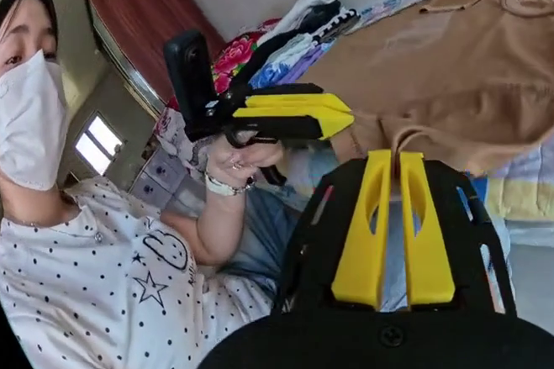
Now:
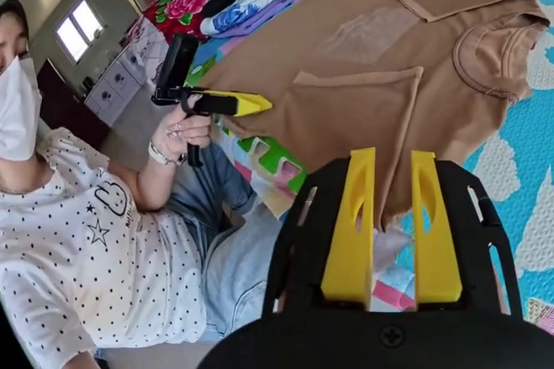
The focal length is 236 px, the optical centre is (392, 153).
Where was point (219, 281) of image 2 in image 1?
hidden
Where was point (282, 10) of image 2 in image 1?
[310, 65]
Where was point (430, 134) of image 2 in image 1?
[538, 44]
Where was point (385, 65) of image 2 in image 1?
[456, 36]
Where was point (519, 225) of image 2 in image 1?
out of view
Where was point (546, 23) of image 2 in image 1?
out of view
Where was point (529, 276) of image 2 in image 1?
out of view
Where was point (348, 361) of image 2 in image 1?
on the gripper
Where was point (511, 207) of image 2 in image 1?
out of view
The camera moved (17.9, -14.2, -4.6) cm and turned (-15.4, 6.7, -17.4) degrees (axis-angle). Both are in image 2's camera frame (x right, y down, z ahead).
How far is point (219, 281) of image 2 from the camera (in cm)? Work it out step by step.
Match in image 1: hidden, so can't triangulate
Depth by eye ≈ 42.1 cm
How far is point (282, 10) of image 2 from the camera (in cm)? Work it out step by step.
Match in image 1: (310, 65)
Lens distortion: too large to triangulate
Depth by eye ≈ 88.9 cm
